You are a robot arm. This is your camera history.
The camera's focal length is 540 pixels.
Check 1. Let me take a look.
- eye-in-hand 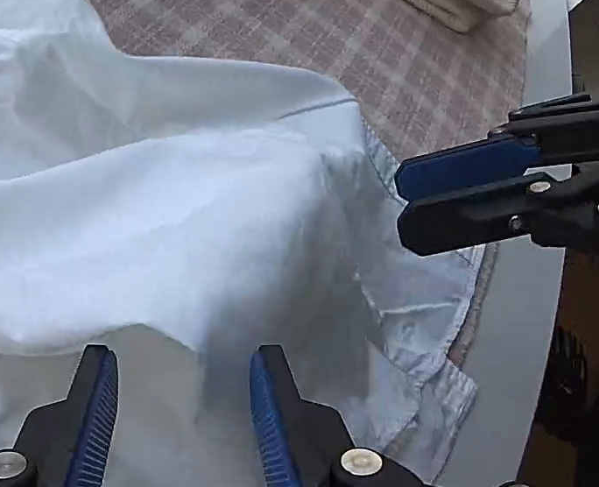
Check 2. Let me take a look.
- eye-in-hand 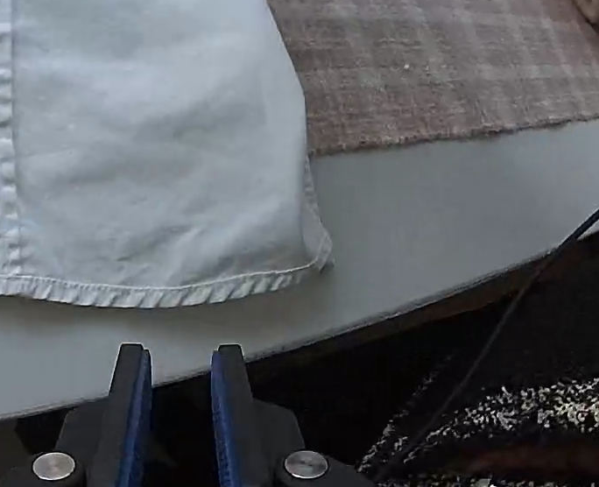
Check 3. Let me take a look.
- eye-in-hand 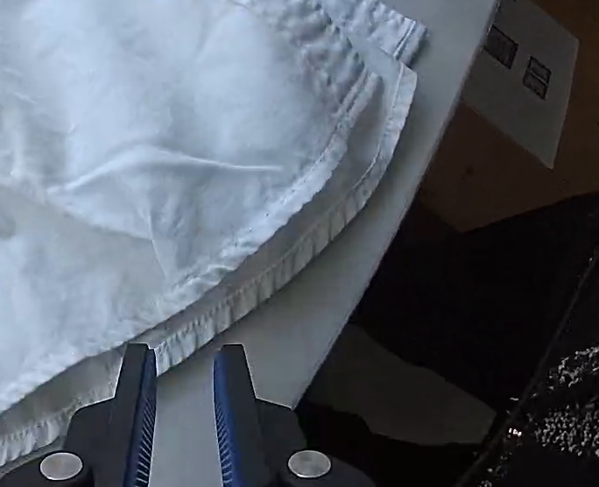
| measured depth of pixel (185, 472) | 16 cm |
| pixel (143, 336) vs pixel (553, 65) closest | pixel (143, 336) |
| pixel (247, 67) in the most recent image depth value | 17 cm |
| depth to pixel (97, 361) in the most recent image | 15 cm |
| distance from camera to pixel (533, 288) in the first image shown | 33 cm |
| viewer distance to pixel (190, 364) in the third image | 16 cm |
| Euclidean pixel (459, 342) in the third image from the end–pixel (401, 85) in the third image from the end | 17 cm |
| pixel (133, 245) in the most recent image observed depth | 16 cm |
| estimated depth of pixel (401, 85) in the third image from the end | 35 cm |
